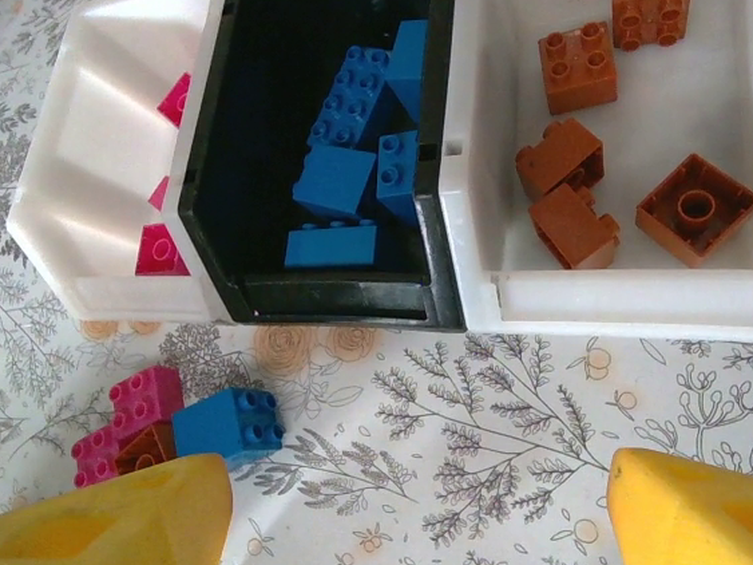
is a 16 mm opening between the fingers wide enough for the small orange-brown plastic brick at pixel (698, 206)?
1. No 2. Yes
1. No

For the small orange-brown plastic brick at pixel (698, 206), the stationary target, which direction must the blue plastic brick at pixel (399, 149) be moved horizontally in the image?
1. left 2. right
2. right

